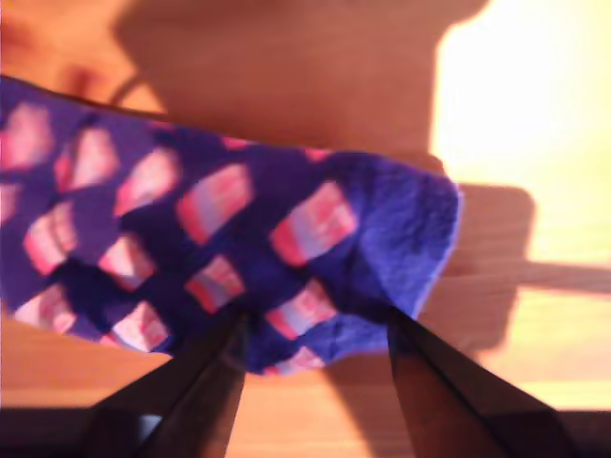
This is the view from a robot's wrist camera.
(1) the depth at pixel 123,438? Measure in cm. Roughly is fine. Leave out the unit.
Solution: 6
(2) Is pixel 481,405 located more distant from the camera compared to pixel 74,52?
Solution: no
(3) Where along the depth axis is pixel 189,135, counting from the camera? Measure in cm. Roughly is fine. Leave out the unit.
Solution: 14
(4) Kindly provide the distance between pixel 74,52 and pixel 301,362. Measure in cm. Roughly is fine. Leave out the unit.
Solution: 13
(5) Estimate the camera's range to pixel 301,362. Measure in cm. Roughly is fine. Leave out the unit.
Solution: 14
